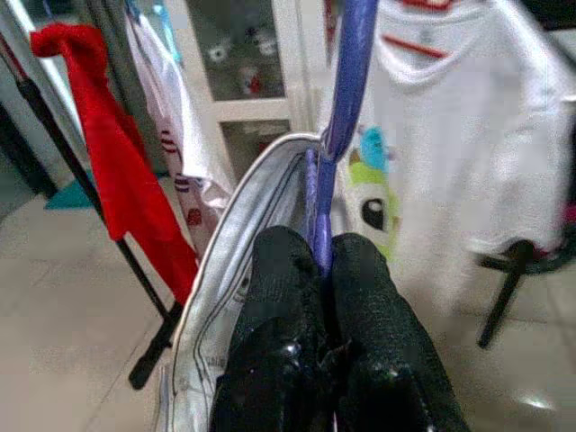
**Which one is closer up, point <111, 378> or point <241, 284>?**
Point <241, 284>.

**Can you see whether point <294, 159> or point <487, 179> is farther from the camera?**
Point <487, 179>.

**Would point <428, 13> be more than 100 cm from the camera in this shot?**
No.

**Which has more distance from the camera: point <246, 232> or point <82, 169>?**
Point <82, 169>.

**How far is point <111, 378> to point <241, 284>?**
94.2 cm.

**If I drew a straight line from point <82, 169> to point <428, 13>, how long would it be?**
66.0 cm.

